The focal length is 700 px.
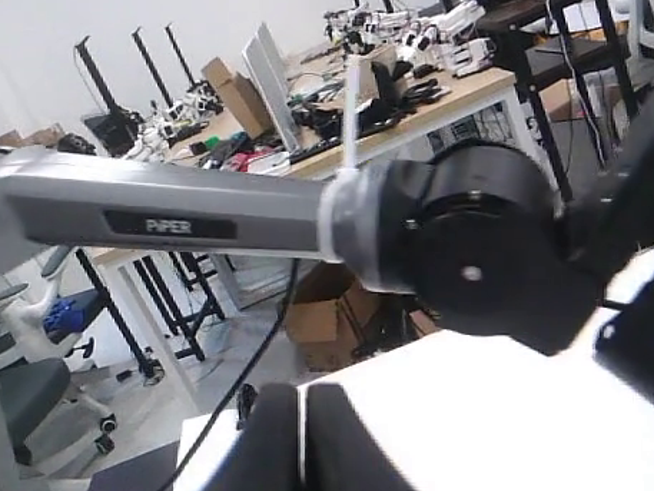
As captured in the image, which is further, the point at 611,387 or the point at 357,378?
the point at 357,378

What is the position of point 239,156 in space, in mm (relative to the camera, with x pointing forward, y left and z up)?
(2175, 273, 278)

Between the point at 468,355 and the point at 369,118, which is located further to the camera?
the point at 369,118

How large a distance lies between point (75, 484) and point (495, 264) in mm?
2385

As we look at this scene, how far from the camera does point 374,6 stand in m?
3.90

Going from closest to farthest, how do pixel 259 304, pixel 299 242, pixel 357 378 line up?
pixel 299 242, pixel 357 378, pixel 259 304

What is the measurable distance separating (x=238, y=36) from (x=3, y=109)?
5.604ft

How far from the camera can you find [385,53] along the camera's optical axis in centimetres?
201.7

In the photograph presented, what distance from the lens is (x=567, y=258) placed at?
0.30m

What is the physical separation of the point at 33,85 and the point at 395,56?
358.1 centimetres

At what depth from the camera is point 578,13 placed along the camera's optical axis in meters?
2.20

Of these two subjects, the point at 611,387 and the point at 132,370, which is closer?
the point at 611,387

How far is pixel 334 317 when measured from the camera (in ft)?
7.18

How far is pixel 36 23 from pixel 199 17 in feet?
3.55

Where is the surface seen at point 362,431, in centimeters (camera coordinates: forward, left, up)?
(9.9, -0.5, -2.6)

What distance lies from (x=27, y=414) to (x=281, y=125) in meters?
1.14

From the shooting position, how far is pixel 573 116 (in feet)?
8.06

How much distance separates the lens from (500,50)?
1961mm

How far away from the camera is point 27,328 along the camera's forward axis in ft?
8.08

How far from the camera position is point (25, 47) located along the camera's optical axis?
15.251ft

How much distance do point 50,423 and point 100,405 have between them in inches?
10.39

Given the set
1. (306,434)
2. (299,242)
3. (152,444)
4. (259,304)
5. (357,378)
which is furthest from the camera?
(259,304)

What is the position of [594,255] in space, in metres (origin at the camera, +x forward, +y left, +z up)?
(0.287, -0.107, -0.004)
